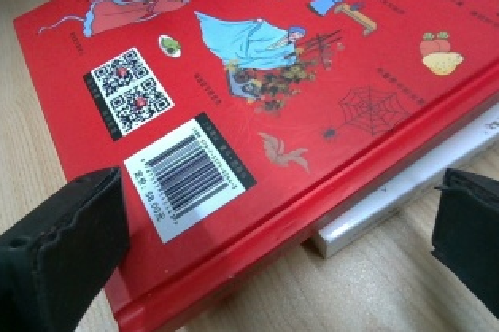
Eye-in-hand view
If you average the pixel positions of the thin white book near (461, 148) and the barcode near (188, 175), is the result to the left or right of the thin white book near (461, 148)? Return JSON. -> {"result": "left"}
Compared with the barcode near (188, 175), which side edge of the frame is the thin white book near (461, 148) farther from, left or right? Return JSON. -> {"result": "left"}
